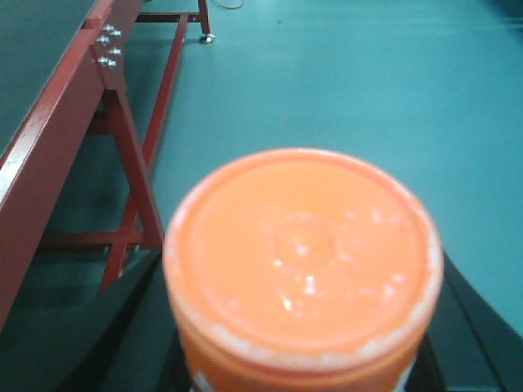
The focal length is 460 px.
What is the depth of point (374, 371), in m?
0.074
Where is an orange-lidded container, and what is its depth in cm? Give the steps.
Pixel: (302, 256)
Endpoints: (164, 270), (442, 270)
Apparent size = 442 - 164 = 278 px
True size: about 5.0 cm
Depth = focal length * true size / apparent size = 460 * 5.0 / 278 = 8.3 cm
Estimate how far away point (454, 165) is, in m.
1.673
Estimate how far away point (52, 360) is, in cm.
7.4
